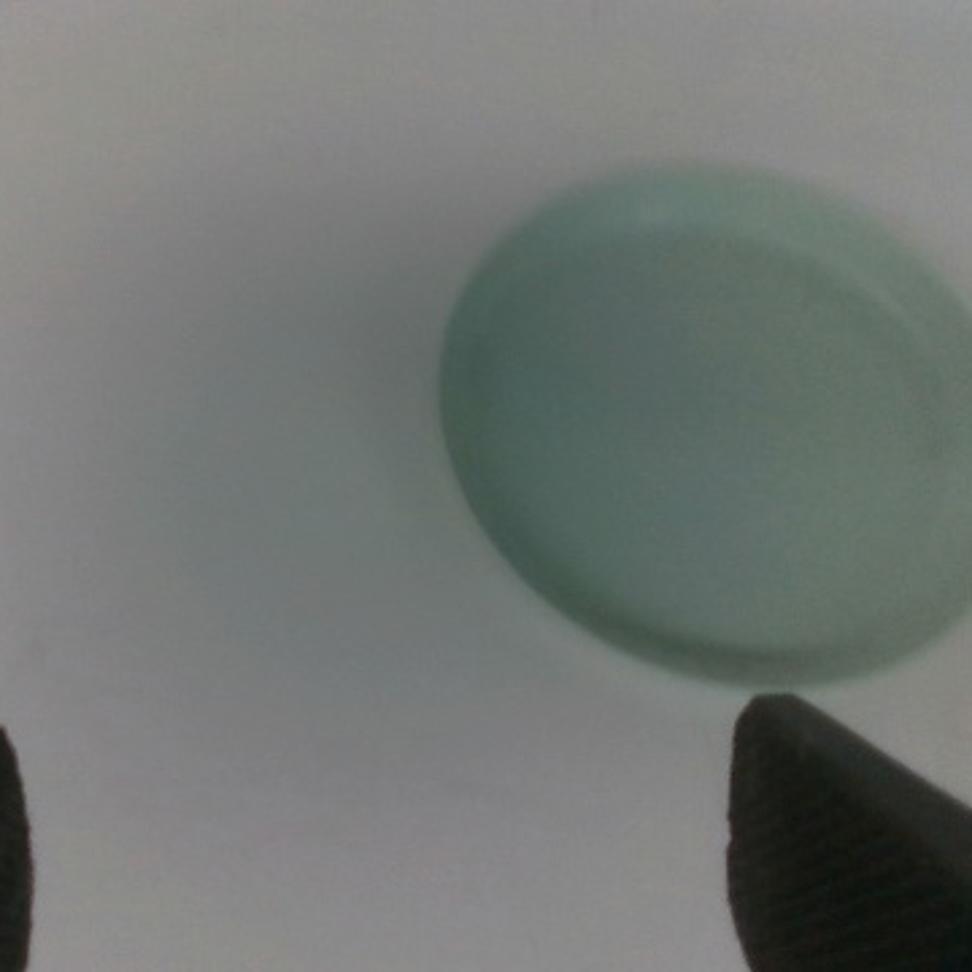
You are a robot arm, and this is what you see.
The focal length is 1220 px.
State the distance between the gripper fingertips and the green bowl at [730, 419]. I need it in mm. A rough figure will do. Answer in a sentence. Right now, the green bowl is 307 mm from the gripper tips.
